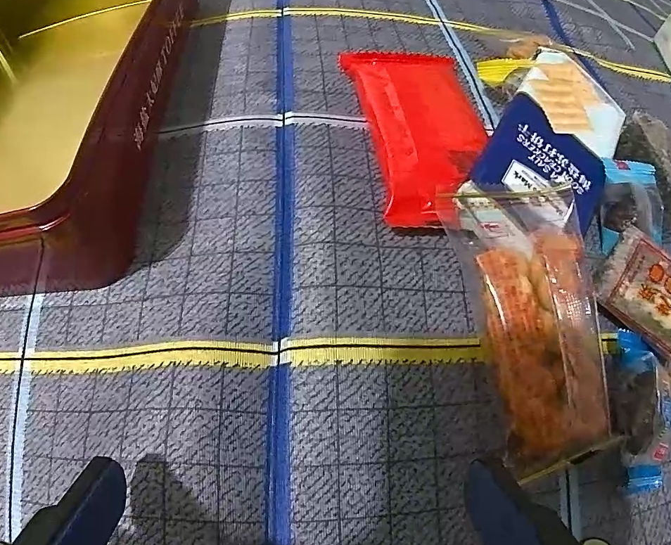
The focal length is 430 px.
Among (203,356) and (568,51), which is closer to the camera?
(203,356)

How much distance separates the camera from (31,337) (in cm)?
13.6

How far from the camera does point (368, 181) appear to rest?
17.5 centimetres

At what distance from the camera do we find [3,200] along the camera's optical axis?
16.7 centimetres

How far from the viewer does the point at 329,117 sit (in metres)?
0.192

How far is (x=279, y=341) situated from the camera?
0.140 meters

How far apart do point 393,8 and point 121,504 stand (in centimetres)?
30.5

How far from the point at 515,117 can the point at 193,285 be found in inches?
5.54

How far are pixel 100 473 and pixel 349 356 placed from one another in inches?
3.32

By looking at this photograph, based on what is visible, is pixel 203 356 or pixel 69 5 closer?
pixel 203 356

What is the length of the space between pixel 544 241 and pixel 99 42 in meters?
0.281

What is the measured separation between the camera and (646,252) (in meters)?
0.134

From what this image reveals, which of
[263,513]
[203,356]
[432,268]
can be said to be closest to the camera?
[263,513]

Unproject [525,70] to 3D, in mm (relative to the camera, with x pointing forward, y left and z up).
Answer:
(176, -90, 98)

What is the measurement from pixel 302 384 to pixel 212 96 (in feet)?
0.483

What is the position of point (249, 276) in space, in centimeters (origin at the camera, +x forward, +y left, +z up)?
(15.1, 3.0, -0.1)

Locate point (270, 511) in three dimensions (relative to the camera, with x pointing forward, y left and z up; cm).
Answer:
(11.3, 1.9, -7.0)

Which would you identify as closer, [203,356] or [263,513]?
[263,513]

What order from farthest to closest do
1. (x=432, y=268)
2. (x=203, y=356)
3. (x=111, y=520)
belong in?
(x=432, y=268), (x=203, y=356), (x=111, y=520)

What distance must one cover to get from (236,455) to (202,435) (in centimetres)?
1.2

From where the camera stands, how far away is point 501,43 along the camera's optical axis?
230mm

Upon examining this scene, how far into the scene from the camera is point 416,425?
131 mm

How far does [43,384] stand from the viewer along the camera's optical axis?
128mm
